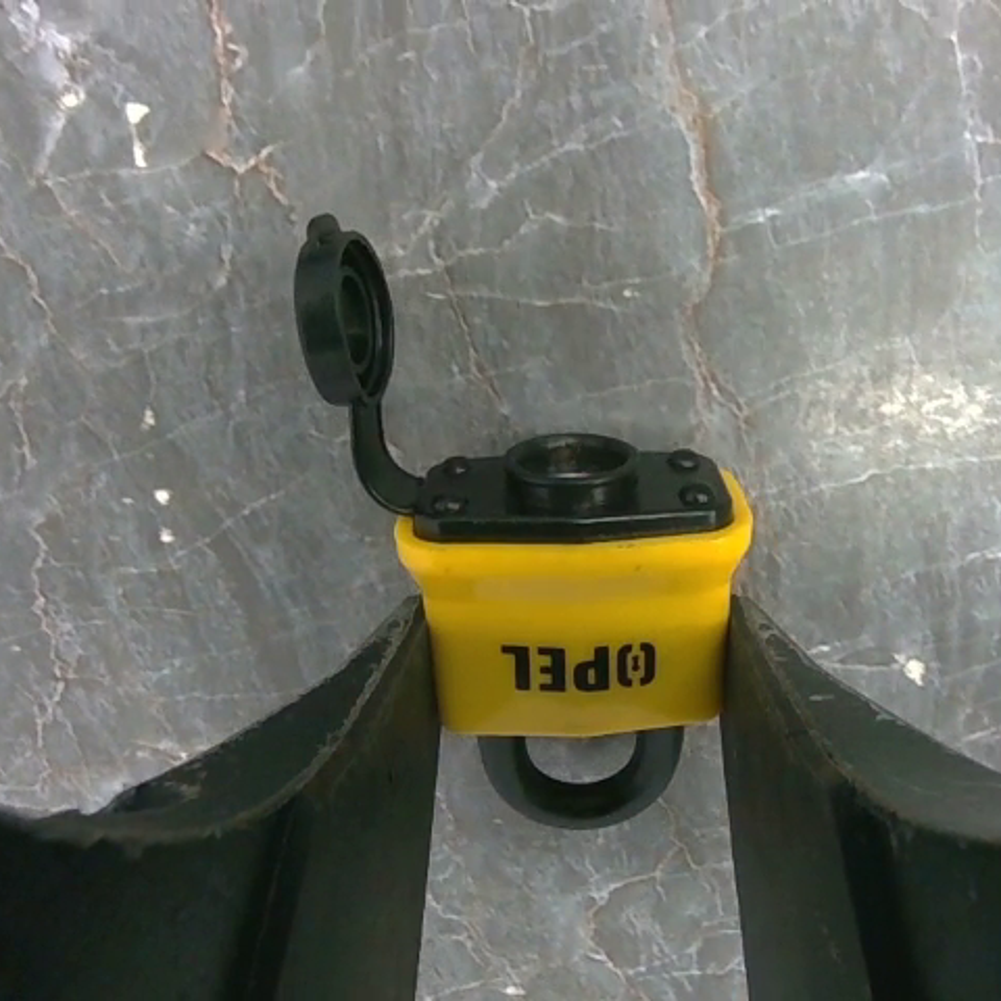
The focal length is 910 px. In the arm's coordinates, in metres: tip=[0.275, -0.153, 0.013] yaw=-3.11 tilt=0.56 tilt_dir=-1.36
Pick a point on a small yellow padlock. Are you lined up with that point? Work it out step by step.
Small yellow padlock: pixel (574, 605)
Where the gripper would land: (584, 616)
Gap right in the picture ≈ 0.001 m
Gap up in the picture ≈ 0.012 m
Picture right, in the arm's axes = (cos(yaw), sin(yaw)) = (cos(-3.11), sin(-3.11)) = (-1.000, -0.032)
Picture up, in the arm's axes = (-sin(yaw), cos(yaw)) = (0.032, -1.000)
Move = gap right × picture right + gap up × picture up = 0.001 × (-1.000, -0.032) + 0.012 × (0.032, -1.000) = (-0.001, -0.012) m
New position = tip + move = (0.275, -0.153) + (-0.001, -0.012) = (0.274, -0.165) m
Length of the move = √((-0.001)² + (-0.012)²) = 0.012 m
Lined up (within 0.02 m)? 0.012 < 0.02, so yes
